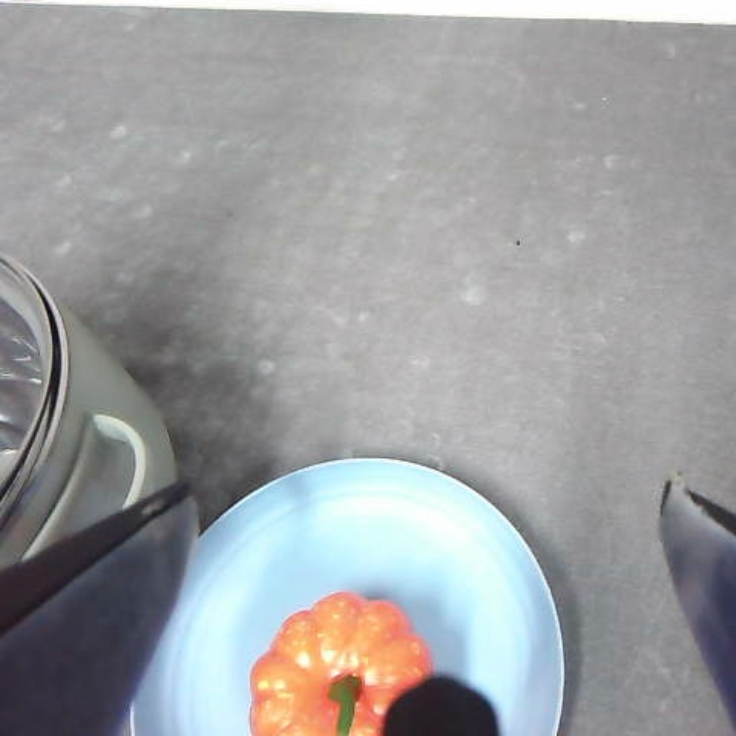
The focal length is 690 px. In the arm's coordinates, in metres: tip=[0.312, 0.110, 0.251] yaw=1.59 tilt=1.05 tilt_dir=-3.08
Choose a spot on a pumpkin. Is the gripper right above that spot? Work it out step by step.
Pumpkin: pixel (336, 663)
Spot straight below the gripper: below the picture
Offset right in the picture ≈ -0.049 m
Offset up in the picture ≈ 0.019 m
Picture right, in the arm's axes = (cos(yaw), sin(yaw)) = (cos(1.59), sin(1.59)) = (-0.019, 1.000)
Picture up, in the arm's axes = (-sin(yaw), cos(yaw)) = (-1.000, -0.019)
Move = offset right × picture right + offset up × picture up = -0.049 × (-0.019, 1.000) + 0.019 × (-1.000, -0.019) = (-0.018, -0.049) m
Target = tip + move = (0.312, 0.110) + (-0.018, -0.049) = (0.294, 0.061) m
Distance to move = √((-0.018)² + (-0.049)²) = 0.052 m
Lined up (within 0.02 m)? 0.052 ≥ 0.02, so no
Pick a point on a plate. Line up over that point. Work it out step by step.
Plate: pixel (385, 552)
Spot straight below the gripper: below the picture
Offset right in the picture ≈ -0.036 m
Offset up in the picture ≈ 0.088 m
Picture right, in the arm's axes = (cos(yaw), sin(yaw)) = (cos(1.59), sin(1.59)) = (-0.019, 1.000)
Picture up, in the arm's axes = (-sin(yaw), cos(yaw)) = (-1.000, -0.019)
Move = offset right × picture right + offset up × picture up = -0.036 × (-0.019, 1.000) + 0.088 × (-1.000, -0.019) = (-0.087, -0.038) m
Target = tip + move = (0.312, 0.110) + (-0.087, -0.038) = (0.225, 0.072) m
Distance to move = √((-0.087)² + (-0.038)²) = 0.095 m
Already lined up (within 0.02 m)? 0.095 ≥ 0.02, so no
